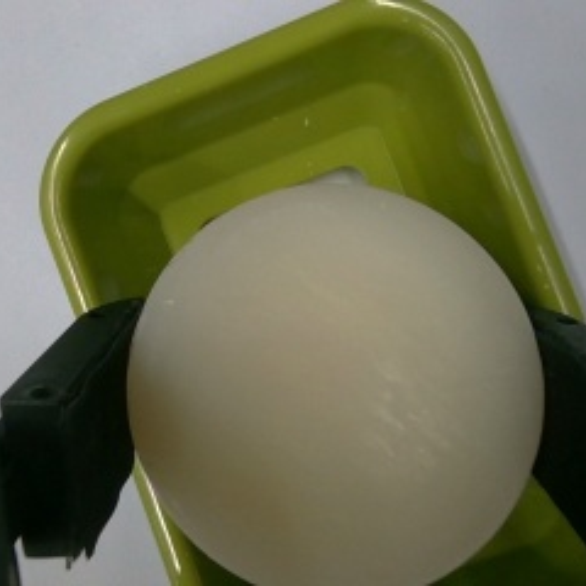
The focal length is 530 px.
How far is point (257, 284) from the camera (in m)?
0.074
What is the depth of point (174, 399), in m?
0.076
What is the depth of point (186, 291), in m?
0.077
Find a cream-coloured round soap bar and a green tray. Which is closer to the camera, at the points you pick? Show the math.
Cream-coloured round soap bar: pixel (338, 394), depth ≈ 7.1 cm
Green tray: pixel (352, 96), depth ≈ 12.0 cm
Depths: 7.1 < 12.0
Closer to the camera: cream-coloured round soap bar
